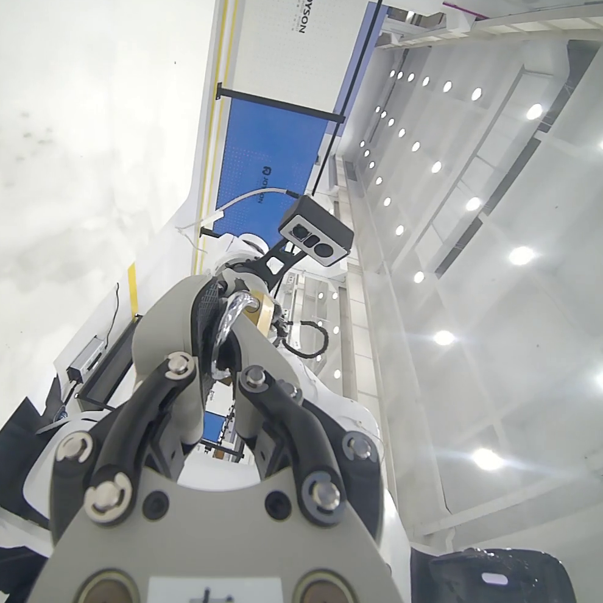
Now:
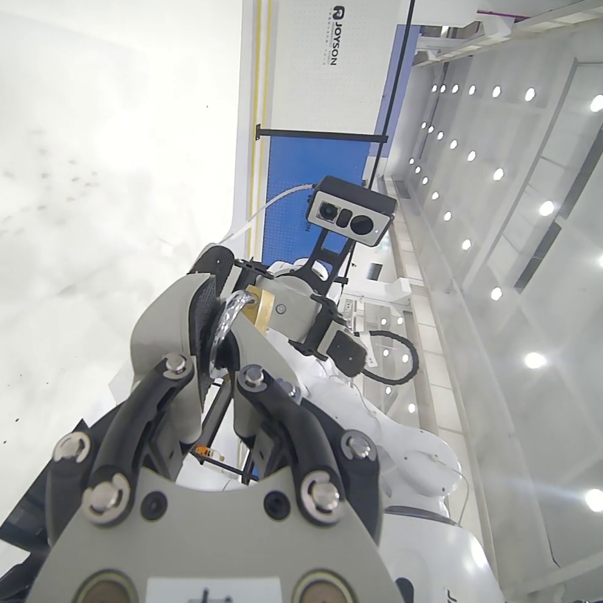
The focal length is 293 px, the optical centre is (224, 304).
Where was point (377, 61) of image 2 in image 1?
[344, 36]
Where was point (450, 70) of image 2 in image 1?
[409, 58]
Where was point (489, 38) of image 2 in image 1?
[449, 31]
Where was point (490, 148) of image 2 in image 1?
[433, 141]
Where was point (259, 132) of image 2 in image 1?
[220, 91]
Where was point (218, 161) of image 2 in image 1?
[181, 124]
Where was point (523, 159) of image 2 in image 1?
[460, 156]
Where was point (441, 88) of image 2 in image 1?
[399, 75]
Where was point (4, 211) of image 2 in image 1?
out of view
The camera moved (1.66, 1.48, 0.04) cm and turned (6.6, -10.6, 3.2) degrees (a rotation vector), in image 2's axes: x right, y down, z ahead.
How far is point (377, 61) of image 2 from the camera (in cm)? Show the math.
Same point in image 1: (344, 36)
Lens distortion: too large to triangulate
Estimated depth ≈ 197.4 cm
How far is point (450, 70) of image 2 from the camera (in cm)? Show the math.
Same point in image 1: (409, 58)
Lens distortion: too large to triangulate
Estimated depth ≈ 509.3 cm
